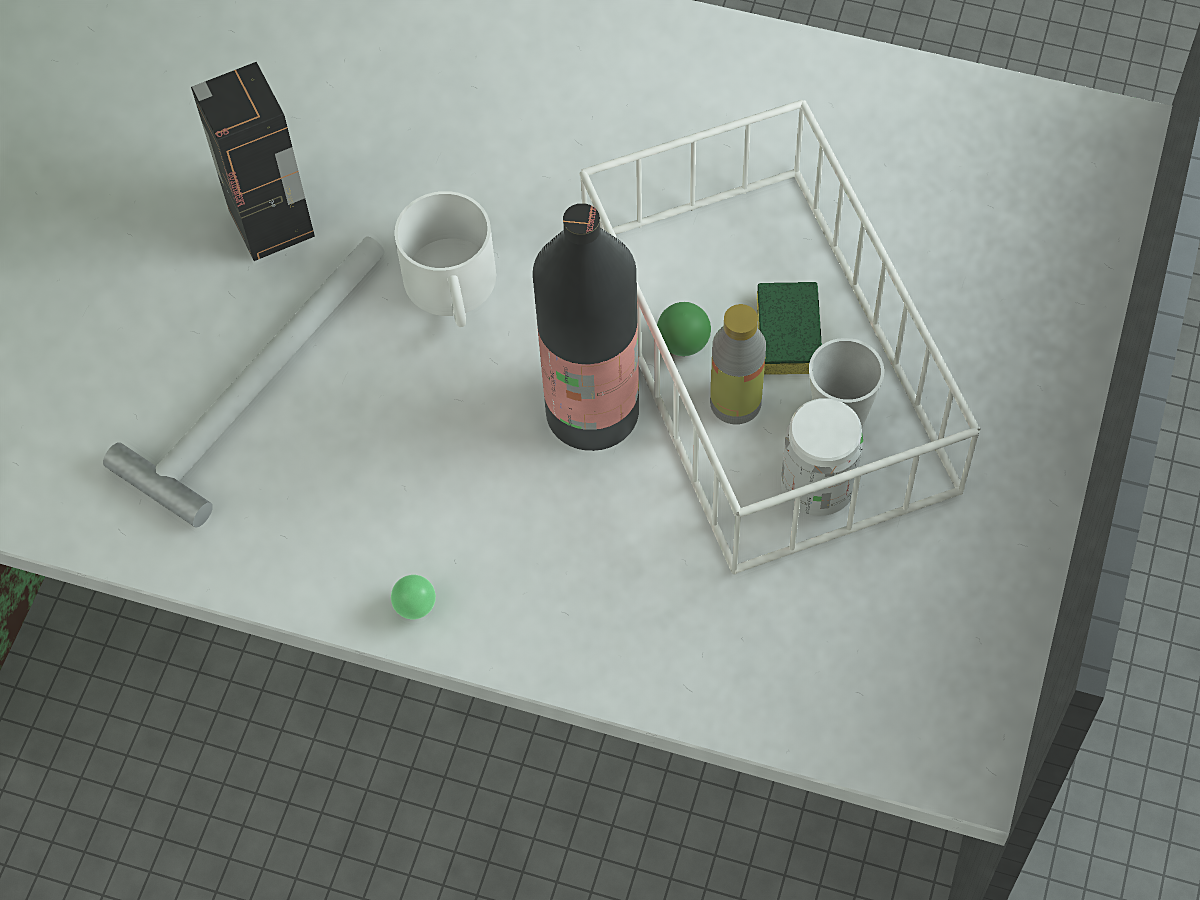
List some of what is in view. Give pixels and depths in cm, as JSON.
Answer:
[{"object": "hammer", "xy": [237, 396], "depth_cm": 197.9}, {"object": "bottle", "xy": [737, 366], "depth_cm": 188.8}]

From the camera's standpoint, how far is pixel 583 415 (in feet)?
6.27

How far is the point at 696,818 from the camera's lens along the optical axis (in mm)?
2619

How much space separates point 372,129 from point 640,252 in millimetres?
313

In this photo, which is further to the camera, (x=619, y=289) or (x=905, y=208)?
(x=905, y=208)

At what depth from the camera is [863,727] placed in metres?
1.83

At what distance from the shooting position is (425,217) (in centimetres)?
204.3

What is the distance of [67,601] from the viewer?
9.138 feet

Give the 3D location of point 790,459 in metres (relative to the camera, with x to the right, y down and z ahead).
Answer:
(0.168, 0.008, 1.867)

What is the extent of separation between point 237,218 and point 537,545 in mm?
449

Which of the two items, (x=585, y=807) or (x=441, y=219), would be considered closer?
(x=441, y=219)

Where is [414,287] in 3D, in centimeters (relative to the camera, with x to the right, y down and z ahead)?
(-17.7, -15.5, 202.1)

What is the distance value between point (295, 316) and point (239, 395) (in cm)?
9.9

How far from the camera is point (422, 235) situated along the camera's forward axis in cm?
206.4

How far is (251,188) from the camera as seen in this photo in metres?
1.99

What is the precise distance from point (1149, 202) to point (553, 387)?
2.111 ft

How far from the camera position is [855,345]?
1923 mm

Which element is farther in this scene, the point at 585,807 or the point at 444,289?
the point at 585,807
